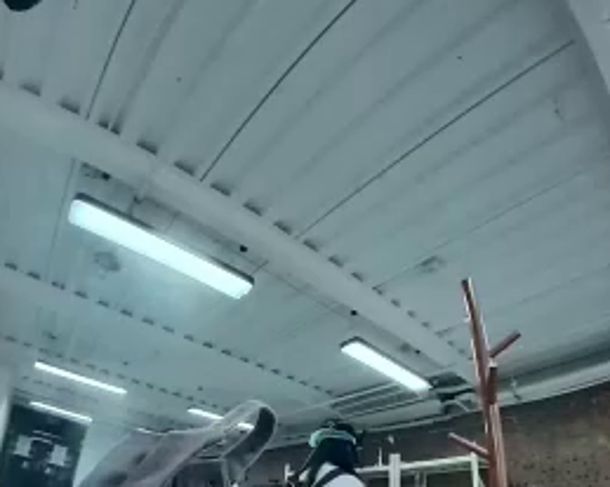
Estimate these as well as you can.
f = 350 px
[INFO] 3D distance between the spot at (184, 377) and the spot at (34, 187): 295 cm
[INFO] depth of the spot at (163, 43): 149 cm
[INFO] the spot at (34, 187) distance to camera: 205 cm
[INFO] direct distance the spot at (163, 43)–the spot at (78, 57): 44 cm
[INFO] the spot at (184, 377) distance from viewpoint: 408 cm
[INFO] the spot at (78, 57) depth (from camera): 150 cm
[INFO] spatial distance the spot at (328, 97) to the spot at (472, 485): 366 cm
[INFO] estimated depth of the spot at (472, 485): 292 cm
